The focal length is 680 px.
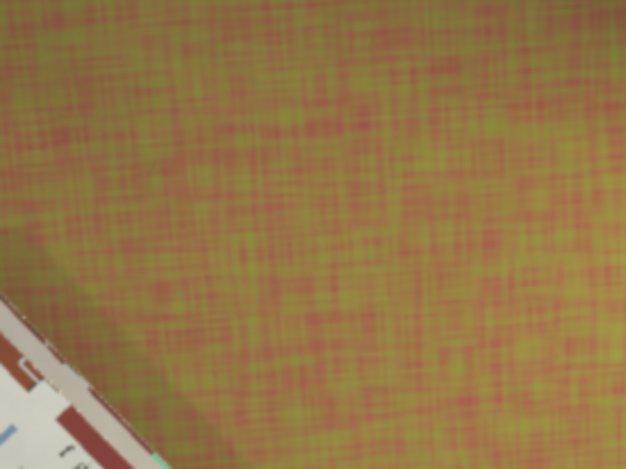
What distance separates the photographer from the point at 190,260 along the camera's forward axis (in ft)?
0.923

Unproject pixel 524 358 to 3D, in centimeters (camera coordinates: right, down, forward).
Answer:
(9.0, 5.3, 28.6)

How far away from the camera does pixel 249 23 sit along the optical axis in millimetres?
274

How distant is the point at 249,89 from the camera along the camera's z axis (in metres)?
0.276

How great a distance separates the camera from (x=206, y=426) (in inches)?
11.30

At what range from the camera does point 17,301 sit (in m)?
0.282

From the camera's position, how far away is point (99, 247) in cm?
28.0

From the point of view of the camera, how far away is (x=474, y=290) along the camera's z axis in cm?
28.3

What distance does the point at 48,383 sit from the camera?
26.0 cm

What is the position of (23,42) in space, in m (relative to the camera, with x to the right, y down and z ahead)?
(-0.116, -0.076, 0.273)

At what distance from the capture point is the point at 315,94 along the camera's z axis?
10.87 inches
